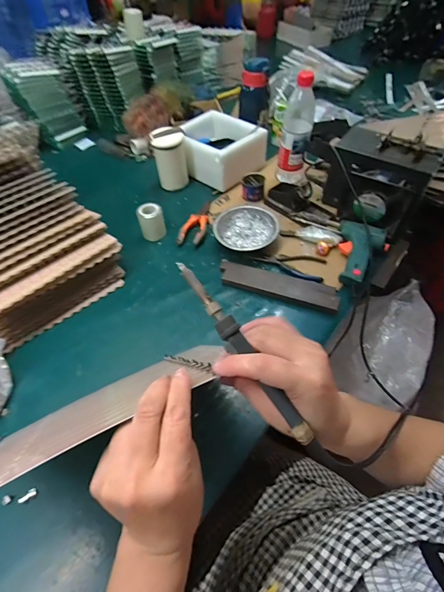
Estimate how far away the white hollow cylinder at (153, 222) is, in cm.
66.7
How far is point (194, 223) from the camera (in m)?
0.678
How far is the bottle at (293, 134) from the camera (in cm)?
69.3
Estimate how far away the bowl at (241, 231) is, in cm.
64.9
